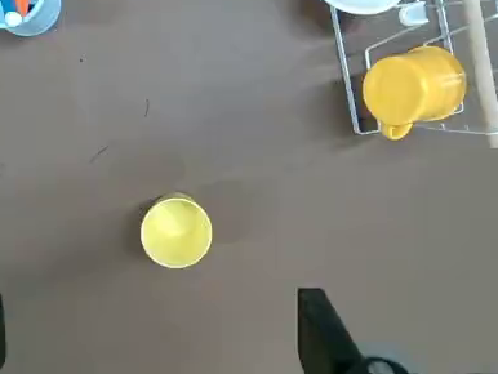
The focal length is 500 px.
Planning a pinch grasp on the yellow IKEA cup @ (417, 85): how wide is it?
Looks like 9.2 cm.
